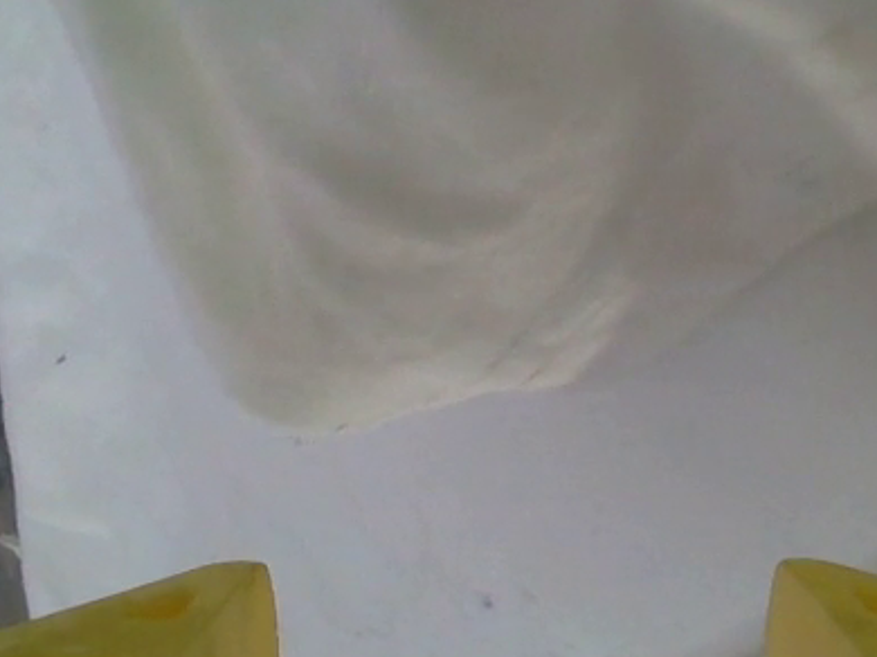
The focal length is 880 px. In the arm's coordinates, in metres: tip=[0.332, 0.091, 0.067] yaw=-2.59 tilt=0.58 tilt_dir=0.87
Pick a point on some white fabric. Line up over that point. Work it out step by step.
White fabric: pixel (446, 28)
Where the gripper would land: (696, 347)
Gap right in the image ≈ -0.040 m
Gap up in the image ≈ 0.040 m
Image right, in the arm's axes = (cos(yaw), sin(yaw)) = (cos(-2.59), sin(-2.59)) = (-0.852, -0.524)
Image up, in the arm's axes = (-sin(yaw), cos(yaw)) = (0.524, -0.852)
Move = gap right × image right + gap up × image up = -0.040 × (-0.852, -0.524) + 0.040 × (0.524, -0.852) = (0.055, -0.013) m
Goal = tip + move = (0.332, 0.091) + (0.055, -0.013) = (0.387, 0.078) m
Length of the move = √(0.055² + (-0.013)²) = 0.057 m
Lined up before the move (within 0.02 m)? 0.057 ≥ 0.02, so no
